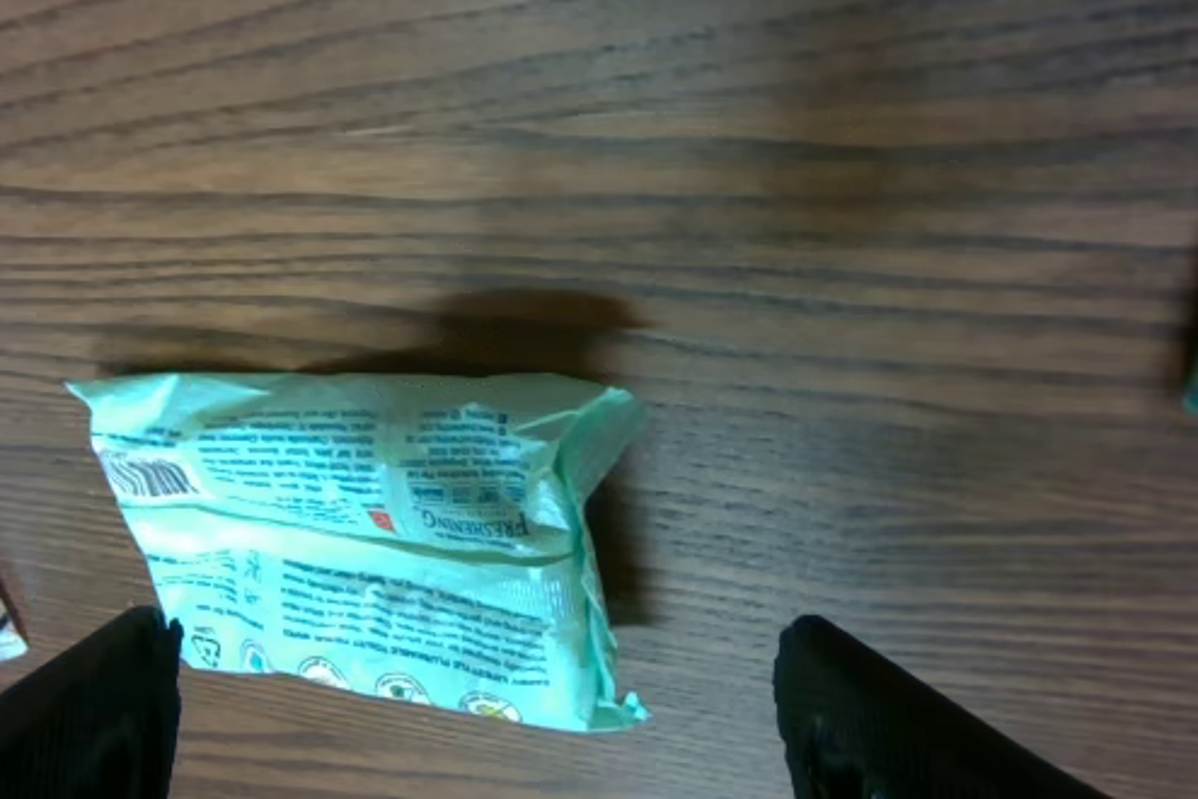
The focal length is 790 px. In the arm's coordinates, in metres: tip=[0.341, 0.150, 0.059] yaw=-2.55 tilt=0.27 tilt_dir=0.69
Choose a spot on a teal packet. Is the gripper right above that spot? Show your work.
Teal packet: pixel (352, 502)
Spot straight below the gripper: (563, 460)
Offset right in the image ~ -0.040 m
Offset up in the image ~ -0.016 m
Image right, in the arm's axes = (cos(yaw), sin(yaw)) = (cos(-2.55), sin(-2.55)) = (-0.830, -0.558)
Image up, in the arm's axes = (-sin(yaw), cos(yaw)) = (0.558, -0.830)
Move = offset right * image right + offset up * image up = -0.040 * (-0.830, -0.558) + (-0.016) * (0.558, -0.830) = (0.024, 0.036) m
Goal = tip + move = (0.341, 0.150) + (0.024, 0.036) = (0.365, 0.186) m
Distance to move = sqrt(0.024**2 + 0.036**2) = 0.043 m
Lined up (within 0.02 m)? 0.043 >= 0.02, so no
